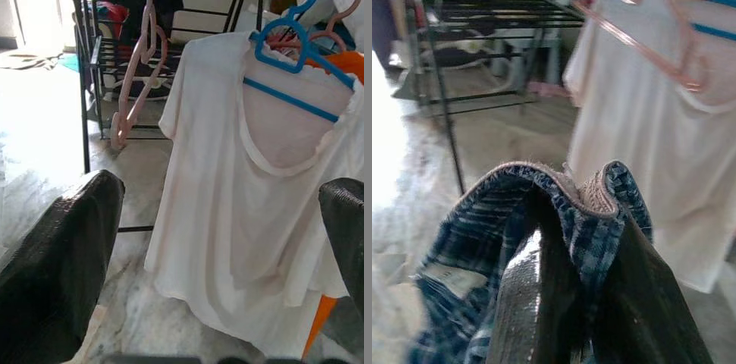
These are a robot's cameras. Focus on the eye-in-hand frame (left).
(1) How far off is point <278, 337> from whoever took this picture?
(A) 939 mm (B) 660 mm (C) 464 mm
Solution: B
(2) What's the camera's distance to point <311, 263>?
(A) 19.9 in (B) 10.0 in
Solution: A
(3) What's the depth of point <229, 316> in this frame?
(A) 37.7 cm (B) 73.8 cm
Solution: B
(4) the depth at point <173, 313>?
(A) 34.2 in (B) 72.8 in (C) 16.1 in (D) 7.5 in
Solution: A
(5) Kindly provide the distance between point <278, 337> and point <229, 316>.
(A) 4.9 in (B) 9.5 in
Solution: A
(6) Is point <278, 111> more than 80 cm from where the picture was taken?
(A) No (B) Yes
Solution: A
